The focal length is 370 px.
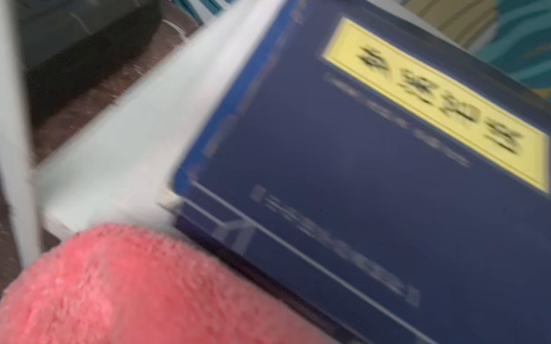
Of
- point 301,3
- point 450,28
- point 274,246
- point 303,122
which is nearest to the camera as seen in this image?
point 274,246

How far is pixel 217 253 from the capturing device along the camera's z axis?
0.313 ft

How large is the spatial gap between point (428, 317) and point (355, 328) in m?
0.023

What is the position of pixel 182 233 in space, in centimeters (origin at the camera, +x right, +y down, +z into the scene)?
(-2.5, 1.5, 9.7)

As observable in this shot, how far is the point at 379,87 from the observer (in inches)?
6.07

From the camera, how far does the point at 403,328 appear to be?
0.335 ft

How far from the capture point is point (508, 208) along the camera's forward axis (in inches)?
5.69

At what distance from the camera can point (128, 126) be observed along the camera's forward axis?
134mm

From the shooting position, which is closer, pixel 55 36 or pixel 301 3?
pixel 301 3

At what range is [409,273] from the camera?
112 mm

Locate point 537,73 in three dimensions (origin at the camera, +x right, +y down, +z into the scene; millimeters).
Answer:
(254, -93, 425)

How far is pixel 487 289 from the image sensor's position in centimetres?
12.1

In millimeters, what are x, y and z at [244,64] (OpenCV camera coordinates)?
(-12, -36, 133)

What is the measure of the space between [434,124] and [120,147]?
11.8cm

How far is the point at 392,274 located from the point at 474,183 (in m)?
0.056

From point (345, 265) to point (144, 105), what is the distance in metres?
0.093

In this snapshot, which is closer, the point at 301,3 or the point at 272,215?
the point at 272,215

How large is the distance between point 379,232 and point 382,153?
0.097 feet

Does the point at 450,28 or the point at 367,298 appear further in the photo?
the point at 450,28

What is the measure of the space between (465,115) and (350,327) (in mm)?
104

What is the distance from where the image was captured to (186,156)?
103mm

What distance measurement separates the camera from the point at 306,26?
0.158 meters

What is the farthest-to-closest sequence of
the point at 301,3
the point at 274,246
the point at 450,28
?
1. the point at 450,28
2. the point at 301,3
3. the point at 274,246
